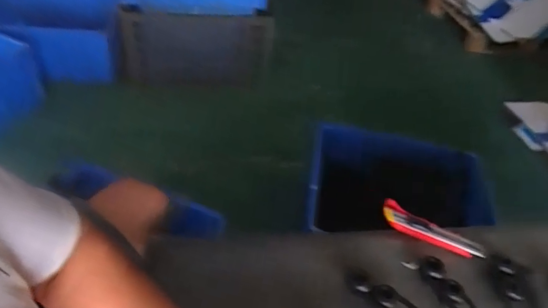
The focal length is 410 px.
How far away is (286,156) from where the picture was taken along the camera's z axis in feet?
5.614

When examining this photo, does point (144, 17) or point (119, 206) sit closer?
point (119, 206)

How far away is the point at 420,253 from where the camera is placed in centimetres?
59.1

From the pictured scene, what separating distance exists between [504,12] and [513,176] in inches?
47.80

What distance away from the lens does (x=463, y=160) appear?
4.755 feet

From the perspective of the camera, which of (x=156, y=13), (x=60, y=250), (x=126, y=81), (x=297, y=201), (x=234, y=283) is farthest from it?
(x=297, y=201)

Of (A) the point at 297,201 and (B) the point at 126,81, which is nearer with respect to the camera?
(B) the point at 126,81

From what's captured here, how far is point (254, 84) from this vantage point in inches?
61.54

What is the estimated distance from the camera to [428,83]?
1964 mm

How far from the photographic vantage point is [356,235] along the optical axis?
1.968 feet

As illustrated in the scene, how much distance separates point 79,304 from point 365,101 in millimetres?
1696

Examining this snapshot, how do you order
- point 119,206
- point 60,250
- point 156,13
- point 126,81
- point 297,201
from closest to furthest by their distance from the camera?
point 60,250
point 119,206
point 156,13
point 126,81
point 297,201

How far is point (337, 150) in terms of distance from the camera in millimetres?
1590

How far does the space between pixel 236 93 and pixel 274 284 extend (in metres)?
1.172

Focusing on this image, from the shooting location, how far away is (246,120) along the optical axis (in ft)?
5.457

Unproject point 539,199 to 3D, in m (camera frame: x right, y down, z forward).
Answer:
(1.129, 0.194, 1.744)

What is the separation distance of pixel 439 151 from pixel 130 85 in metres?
1.164

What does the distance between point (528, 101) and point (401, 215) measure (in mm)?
1801

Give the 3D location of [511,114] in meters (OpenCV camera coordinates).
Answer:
(1.151, -0.190, 1.987)

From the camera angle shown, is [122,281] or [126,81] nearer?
[122,281]

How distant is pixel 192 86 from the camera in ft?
5.257

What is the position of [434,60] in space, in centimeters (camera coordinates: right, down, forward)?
(77.2, -45.1, 196.9)

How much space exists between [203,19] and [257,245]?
1034 mm
